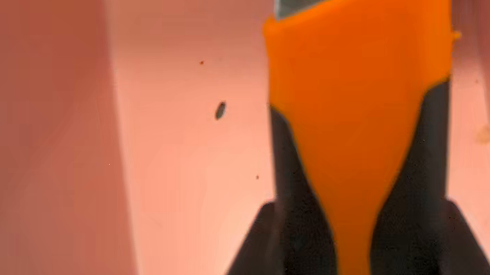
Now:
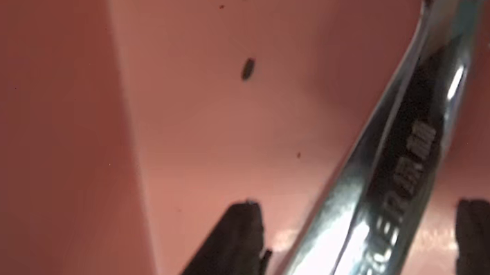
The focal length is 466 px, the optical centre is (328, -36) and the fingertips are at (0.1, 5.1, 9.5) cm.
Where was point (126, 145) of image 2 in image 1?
[118, 173]
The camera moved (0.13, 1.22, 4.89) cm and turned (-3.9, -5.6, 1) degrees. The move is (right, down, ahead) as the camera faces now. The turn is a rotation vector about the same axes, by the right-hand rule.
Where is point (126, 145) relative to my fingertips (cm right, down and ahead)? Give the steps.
In image 1: (118, 173)
Lens distortion: small
With the camera's turn undone = (118, 173) rotated by (3.9, 5.6, -1) degrees = (179, 132)
Parallax in x = 179 − 126 = 53 px
Pixels from centre = 179 − 328 = -149 px
Depth = (focal length × move right − pixels from centre × move ahead) / parallax = (466 × 0.13 − (-149) × 4.89) / 53 = (60.58 − (-728.61)) / 53 = 789.19 / 53 = 14.9 cm
Right of the camera ≈ -6.5 cm
Down from the camera ≈ 5.4 cm
From the fingertips = (right, down, depth) − fingertips = (-6.5, 5.4, 14.9) − (0.1, 5.1, 9.5) = (-6.6, 0.3, 5.4) cm
Between the fingers? no
